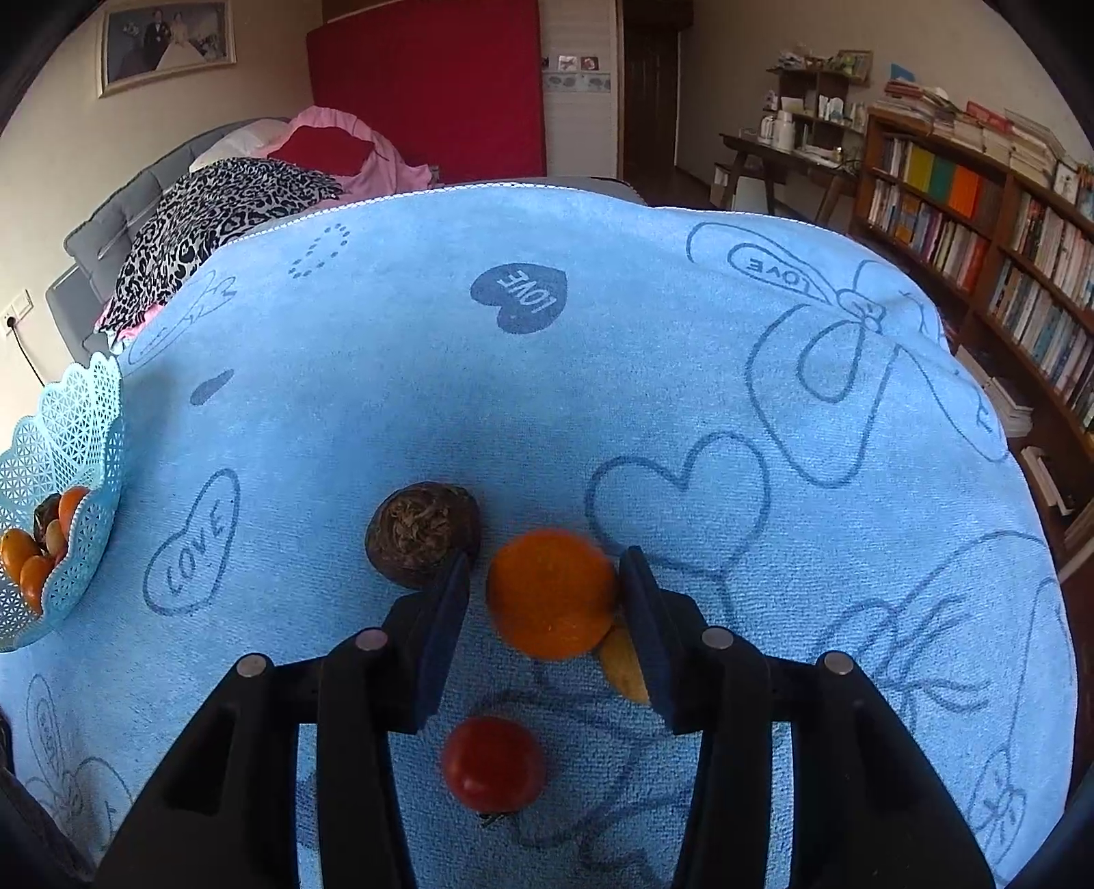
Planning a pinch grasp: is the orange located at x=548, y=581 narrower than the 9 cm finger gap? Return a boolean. True
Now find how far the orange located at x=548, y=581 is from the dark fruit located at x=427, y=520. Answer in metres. 0.047
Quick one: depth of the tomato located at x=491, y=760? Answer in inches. 3.2
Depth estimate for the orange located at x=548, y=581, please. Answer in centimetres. 10.8
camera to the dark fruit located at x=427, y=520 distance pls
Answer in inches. 5.2
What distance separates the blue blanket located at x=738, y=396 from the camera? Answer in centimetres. 18.3
